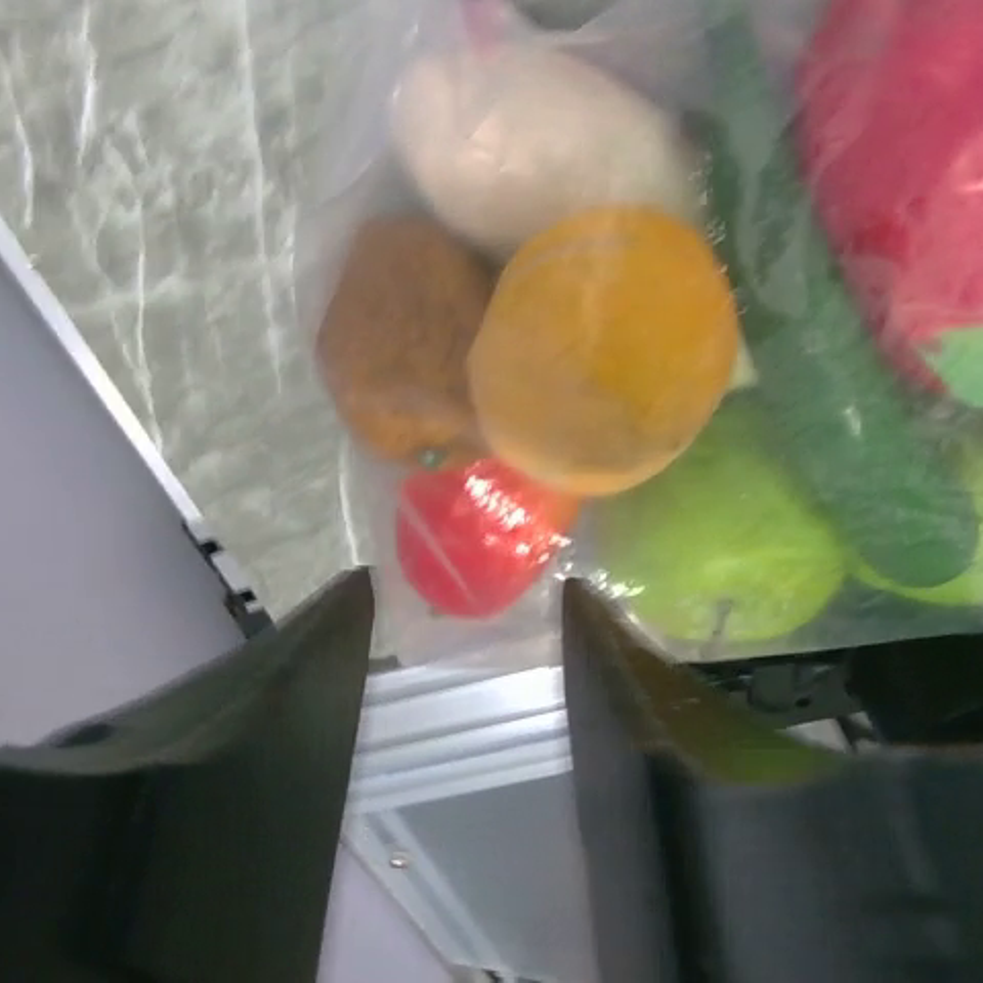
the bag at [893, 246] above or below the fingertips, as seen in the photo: above
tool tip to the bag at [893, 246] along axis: 0.071 m
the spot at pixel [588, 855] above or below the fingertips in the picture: below
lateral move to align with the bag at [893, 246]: right 0.091 m
